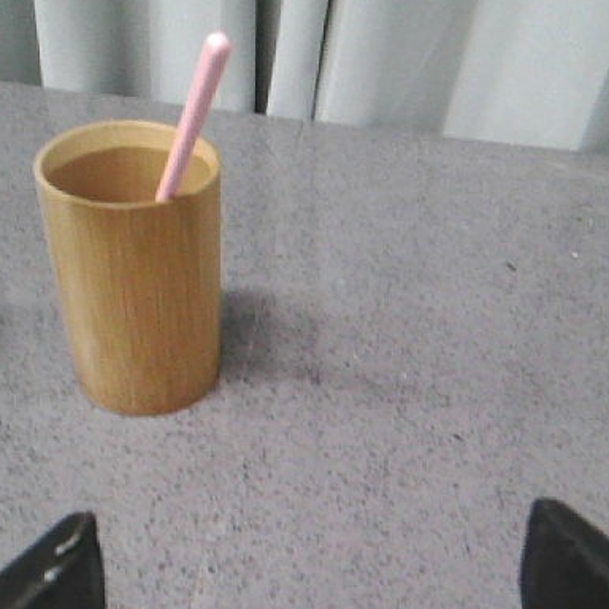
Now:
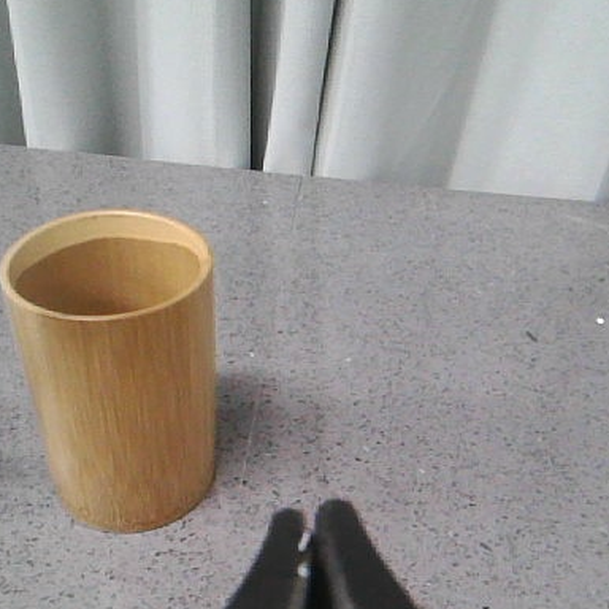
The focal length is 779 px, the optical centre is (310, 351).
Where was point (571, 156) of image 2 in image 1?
[557, 106]
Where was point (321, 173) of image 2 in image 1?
[320, 118]
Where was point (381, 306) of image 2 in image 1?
[373, 237]
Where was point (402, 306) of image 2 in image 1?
[392, 238]
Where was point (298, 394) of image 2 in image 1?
[295, 309]
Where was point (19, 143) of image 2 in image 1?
[36, 83]
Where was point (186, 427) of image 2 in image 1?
[195, 319]
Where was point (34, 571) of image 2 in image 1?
[59, 444]
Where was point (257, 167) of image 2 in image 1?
[261, 111]
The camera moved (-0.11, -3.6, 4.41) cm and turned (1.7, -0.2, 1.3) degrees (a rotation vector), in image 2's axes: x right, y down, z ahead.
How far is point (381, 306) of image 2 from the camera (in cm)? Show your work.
Same point in image 1: (373, 237)
Lens distortion: small
With the camera's turn undone = (373, 237) rotated by (-1.7, 0.2, -1.3) degrees = (373, 259)
Parallax in y = 259 - 306 = -47 px
Pixels from centre = 259 - 351 = -92 px
Depth = (focal length * move down - pixels from centre * move ahead) / parallax = (779 * (-3.6) - (-92) * 4.41) / (-47) = (-2804.4 - (-405.72)) / (-47) = -2398.68 / (-47) = 51.0 cm
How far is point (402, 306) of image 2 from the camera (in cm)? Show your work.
Same point in image 1: (392, 238)
Lens distortion: small
With the camera's turn undone = (392, 238) rotated by (-1.7, 0.2, -1.3) degrees = (392, 260)
Parallax in y = 260 - 306 = -46 px
Pixels from centre = 260 - 351 = -91 px
Depth = (focal length * move down - pixels from centre * move ahead) / parallax = (779 * (-3.6) - (-91) * 4.41) / (-46) = (-2804.4 - (-401.31)) / (-46) = -2403.09 / (-46) = 52.2 cm
